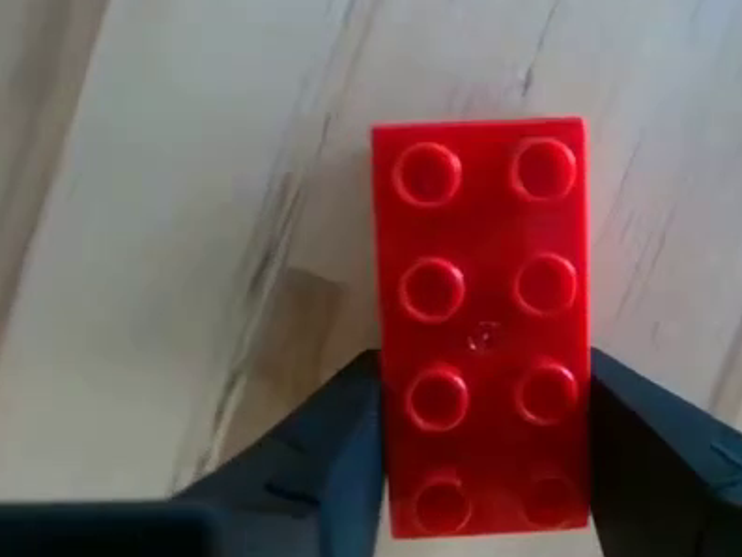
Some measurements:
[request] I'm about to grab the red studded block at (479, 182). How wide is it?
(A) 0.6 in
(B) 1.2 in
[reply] B
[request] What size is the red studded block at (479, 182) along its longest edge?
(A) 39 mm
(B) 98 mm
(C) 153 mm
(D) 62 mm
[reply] D
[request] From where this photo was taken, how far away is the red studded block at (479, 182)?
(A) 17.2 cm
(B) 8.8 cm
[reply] B
